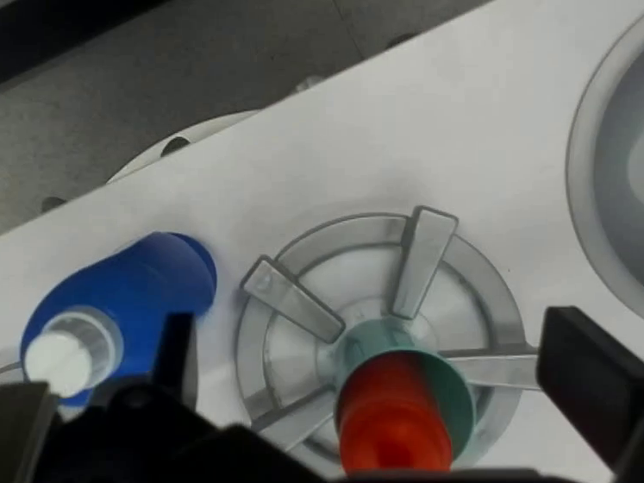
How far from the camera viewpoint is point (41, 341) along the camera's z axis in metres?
0.170

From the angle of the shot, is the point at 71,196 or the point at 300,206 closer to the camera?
the point at 300,206

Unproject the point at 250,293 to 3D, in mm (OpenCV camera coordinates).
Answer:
(-31, 23, 272)

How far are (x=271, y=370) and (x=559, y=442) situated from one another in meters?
0.137

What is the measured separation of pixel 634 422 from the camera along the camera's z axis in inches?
5.03

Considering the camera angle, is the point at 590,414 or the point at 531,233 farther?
the point at 531,233

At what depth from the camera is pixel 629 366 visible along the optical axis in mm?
133

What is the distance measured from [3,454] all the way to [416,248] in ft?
0.660

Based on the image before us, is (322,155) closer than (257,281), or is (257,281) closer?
(257,281)

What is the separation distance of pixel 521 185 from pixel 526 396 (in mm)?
97

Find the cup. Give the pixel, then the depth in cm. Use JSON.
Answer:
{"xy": [375, 337], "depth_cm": 26.3}

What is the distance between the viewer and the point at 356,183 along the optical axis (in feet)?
0.960

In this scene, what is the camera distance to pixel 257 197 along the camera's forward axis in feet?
0.958

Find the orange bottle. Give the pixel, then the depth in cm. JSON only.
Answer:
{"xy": [395, 415], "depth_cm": 19.0}

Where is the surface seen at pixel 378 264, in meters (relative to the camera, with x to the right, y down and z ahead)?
(0.025, 0.011, 0.291)

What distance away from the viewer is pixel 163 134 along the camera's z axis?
2.455ft

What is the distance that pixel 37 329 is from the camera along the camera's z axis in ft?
0.639

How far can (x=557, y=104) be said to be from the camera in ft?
0.957

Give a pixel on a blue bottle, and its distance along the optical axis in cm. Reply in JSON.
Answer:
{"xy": [153, 285], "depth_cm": 21.6}

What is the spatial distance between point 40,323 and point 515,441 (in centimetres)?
22.0
